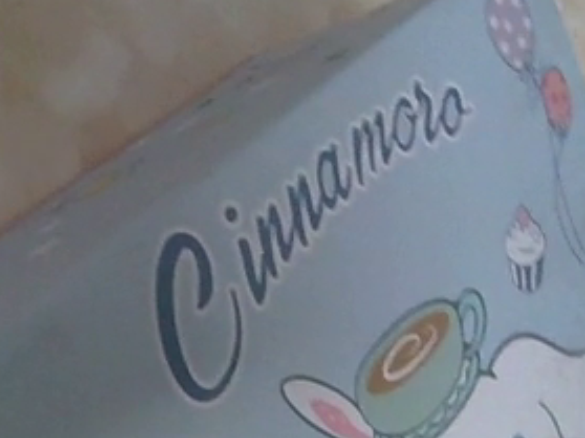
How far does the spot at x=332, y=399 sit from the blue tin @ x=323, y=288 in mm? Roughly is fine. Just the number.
17

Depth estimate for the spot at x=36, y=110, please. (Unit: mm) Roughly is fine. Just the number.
182

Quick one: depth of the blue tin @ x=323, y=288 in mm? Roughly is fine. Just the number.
131

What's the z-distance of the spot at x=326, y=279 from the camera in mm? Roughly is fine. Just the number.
132

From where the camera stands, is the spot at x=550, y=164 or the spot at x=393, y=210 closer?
spot at x=393, y=210

